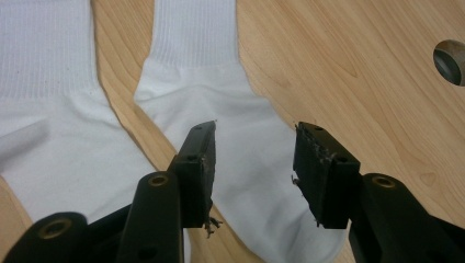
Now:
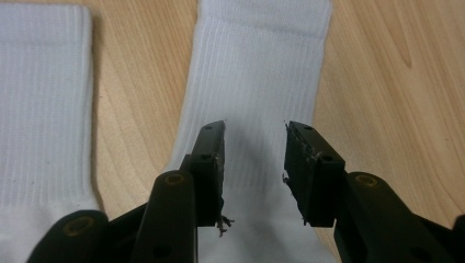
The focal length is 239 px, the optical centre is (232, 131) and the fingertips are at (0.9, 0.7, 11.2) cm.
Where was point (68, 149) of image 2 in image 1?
[80, 59]
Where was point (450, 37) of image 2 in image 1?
out of view
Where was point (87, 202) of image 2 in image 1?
[96, 90]
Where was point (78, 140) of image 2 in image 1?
[86, 53]
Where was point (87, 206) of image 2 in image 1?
[96, 93]
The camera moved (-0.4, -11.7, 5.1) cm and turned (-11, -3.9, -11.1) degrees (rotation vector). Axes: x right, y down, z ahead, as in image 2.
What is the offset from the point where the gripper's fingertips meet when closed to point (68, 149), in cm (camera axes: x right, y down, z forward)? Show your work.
In image 1: (80, 59)
Lens distortion: small
With the camera's turn undone = (80, 59) rotated by (11, 3.9, 11.1) degrees = (111, -19)
Shift in y = -19 - 149 = -168 px
Pixels from centre = -19 - 131 = -150 px
Depth = (focal length × move down - pixels from centre × move ahead) / shift = (239 × (-11.7) - (-150) × 5.1) / (-168) = (-2796.3 - (-765)) / (-168) = -2031.3 / (-168) = 12.1 cm
Right of the camera = (x - centre x) × depth / focal length = (68 - 232) × 12.1 / 239 = -8.3 cm
Down from the camera = (y - centre y) × depth / focal length = (149 - 131) × 12.1 / 239 = 0.9 cm
Offset = (right, down, depth) - fingertips = (-8.3, 0.9, 12.1) - (0.9, 0.7, 11.2) = (-9.2, 0.2, 0.9) cm
Would the fingertips close on that exact spot? no
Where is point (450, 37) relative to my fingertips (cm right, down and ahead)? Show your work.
In image 1: out of view, so can't triangulate
Depth ≈ 14.1 cm
Right of the camera = (x - centre x) × depth / focal length = (450 - 232) × 14.1 / 239 = 12.9 cm
Down from the camera = (y - centre y) × depth / focal length = (37 - 131) × 14.1 / 239 = -5.5 cm
Offset = (right, down, depth) - fingertips = (12.9, -5.5, 14.1) - (0.9, 0.7, 11.2) = (12.0, -6.2, 2.9) cm
Would the fingertips close on that exact spot? no
